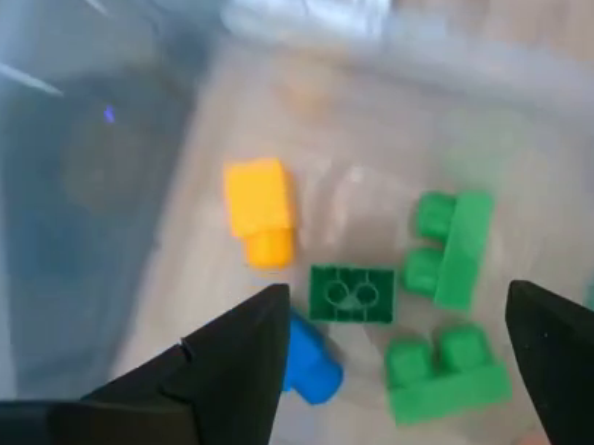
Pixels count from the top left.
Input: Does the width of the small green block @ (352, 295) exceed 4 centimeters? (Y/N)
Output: N
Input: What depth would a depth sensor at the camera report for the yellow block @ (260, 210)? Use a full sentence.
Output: In this image, the depth of the yellow block @ (260, 210) is roughly 25.3 centimeters.
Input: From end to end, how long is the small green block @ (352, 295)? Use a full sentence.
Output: Taking its longest dimension, the small green block @ (352, 295) measures about 4.4 centimeters.
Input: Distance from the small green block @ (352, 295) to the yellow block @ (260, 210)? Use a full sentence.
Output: The segment joining the yellow block @ (260, 210) and the small green block @ (352, 295) has a length of 6.6 centimeters.
